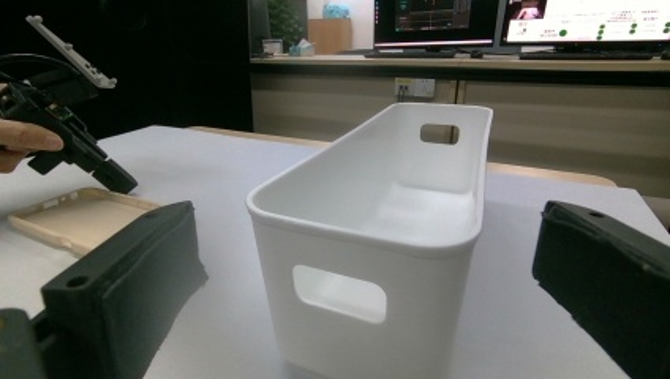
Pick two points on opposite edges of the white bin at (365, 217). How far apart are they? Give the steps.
True span ~ 8.6 cm
Opposite edges: (255, 227), (470, 248)
Apparent span = sqrt((470 - 255)**2 + (248 - 227)**2) = 216 px
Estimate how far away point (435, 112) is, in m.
0.358
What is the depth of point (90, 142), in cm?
36.9
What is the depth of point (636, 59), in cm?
124.3
